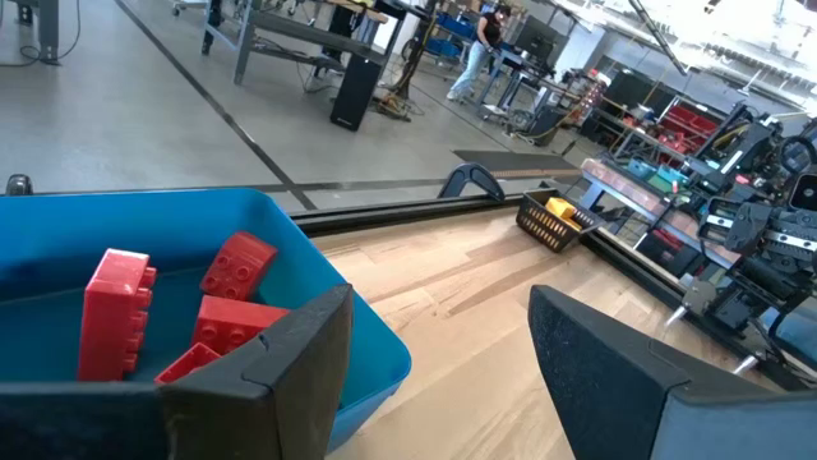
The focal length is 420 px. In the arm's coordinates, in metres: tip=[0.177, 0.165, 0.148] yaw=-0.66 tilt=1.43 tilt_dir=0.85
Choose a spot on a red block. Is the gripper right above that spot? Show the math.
Red block: pixel (118, 291)
Going straight down, the gripper lands: below the image
Offset right in the image ≈ -0.115 m
Offset up in the image ≈ 0.063 m
Image right, in the arm's axes = (cos(yaw), sin(yaw)) = (cos(-0.66), sin(-0.66)) = (0.790, -0.613)
Image up, in the arm's axes = (-sin(yaw), cos(yaw)) = (0.613, 0.790)
Move = offset right × image right + offset up × image up = -0.115 × (0.790, -0.613) + 0.063 × (0.613, 0.790) = (-0.052, 0.120) m
Goal = tip + move = (0.177, 0.165) + (-0.052, 0.120) = (0.125, 0.285) m
Length of the move = √((-0.052)² + 0.120²) = 0.131 m
Lined up (within 0.02 m)? 0.131 ≥ 0.02, so no
